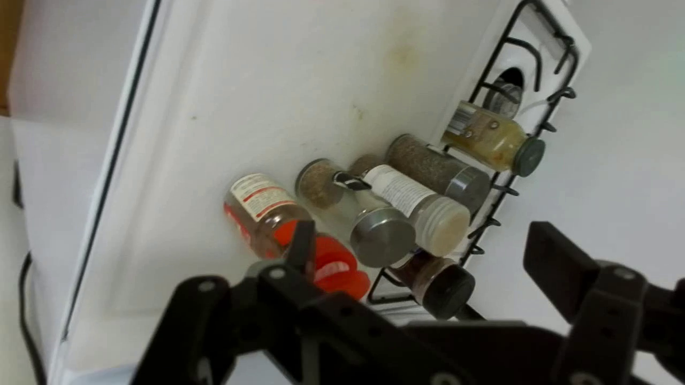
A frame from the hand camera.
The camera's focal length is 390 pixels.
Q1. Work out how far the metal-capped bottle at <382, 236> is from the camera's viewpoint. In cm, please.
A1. The camera is 25.9 centimetres from the metal-capped bottle at <382, 236>.

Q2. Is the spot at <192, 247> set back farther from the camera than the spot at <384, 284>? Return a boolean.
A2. False

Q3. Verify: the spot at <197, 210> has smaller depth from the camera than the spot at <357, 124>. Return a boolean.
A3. True

